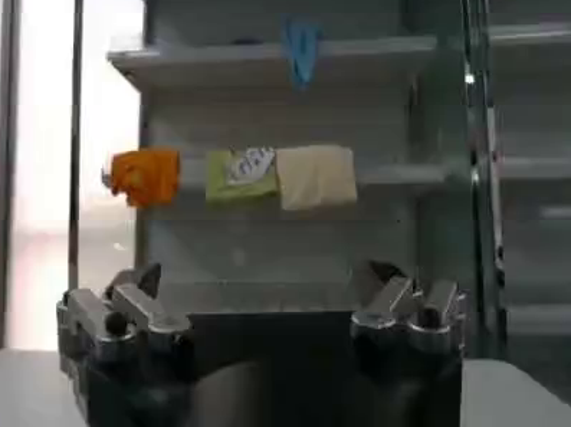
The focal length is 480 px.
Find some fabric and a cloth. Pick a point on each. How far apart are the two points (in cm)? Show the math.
Fabric: at (242, 170), depth ~ 122.0 cm
Cloth: at (315, 167), depth ~ 120.1 cm
Difference across the image ~ 18.5 cm
Depth difference = 122.0 - 120.1 = 1.9 cm
Distance = sqrt(difference across the image**2 + depth difference**2) = sqrt(18.5**2 + 1.9**2) = 18.6 cm
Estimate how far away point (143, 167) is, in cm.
124.1
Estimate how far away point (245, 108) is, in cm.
163.4
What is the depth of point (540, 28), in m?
1.116
